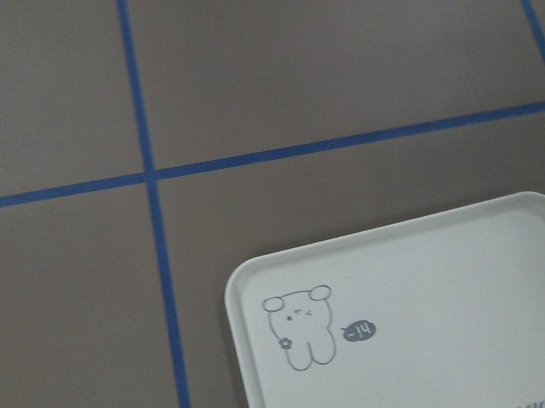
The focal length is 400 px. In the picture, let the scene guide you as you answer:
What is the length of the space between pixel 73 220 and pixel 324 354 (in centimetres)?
25.0

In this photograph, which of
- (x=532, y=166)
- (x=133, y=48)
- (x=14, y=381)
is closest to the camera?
(x=14, y=381)

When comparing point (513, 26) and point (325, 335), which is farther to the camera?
point (513, 26)

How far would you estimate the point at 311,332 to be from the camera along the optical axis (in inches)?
13.15

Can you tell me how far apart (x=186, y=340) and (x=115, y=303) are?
2.75 inches

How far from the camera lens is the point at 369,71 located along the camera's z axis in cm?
38.3

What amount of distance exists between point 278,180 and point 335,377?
175 millimetres

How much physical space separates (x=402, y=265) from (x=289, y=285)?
0.100 meters

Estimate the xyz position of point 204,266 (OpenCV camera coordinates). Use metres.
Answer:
(-0.060, 0.053, 0.347)

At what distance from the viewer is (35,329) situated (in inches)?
13.28

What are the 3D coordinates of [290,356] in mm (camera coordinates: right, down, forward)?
(15, 125, 330)

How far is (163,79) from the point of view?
383 millimetres

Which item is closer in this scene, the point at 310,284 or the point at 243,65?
the point at 310,284

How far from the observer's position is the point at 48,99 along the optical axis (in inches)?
14.92

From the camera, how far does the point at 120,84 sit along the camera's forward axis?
38.2cm

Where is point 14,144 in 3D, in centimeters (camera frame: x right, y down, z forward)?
(-24.2, -5.8, 37.0)

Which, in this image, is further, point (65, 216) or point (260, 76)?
point (260, 76)

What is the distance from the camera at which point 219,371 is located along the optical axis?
330mm

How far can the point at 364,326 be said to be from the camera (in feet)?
1.100

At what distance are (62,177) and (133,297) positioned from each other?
0.130 m

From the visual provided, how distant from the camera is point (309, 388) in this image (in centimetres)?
32.5

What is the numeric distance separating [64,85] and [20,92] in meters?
0.043

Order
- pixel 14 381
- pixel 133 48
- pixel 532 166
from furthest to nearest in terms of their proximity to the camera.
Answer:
pixel 133 48 > pixel 532 166 > pixel 14 381
